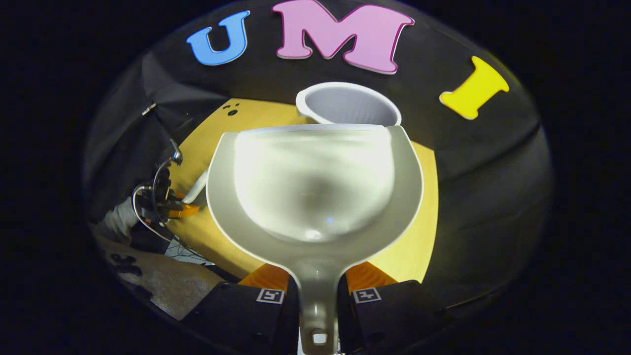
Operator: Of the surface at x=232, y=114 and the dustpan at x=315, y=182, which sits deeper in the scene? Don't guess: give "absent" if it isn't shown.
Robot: The surface at x=232, y=114
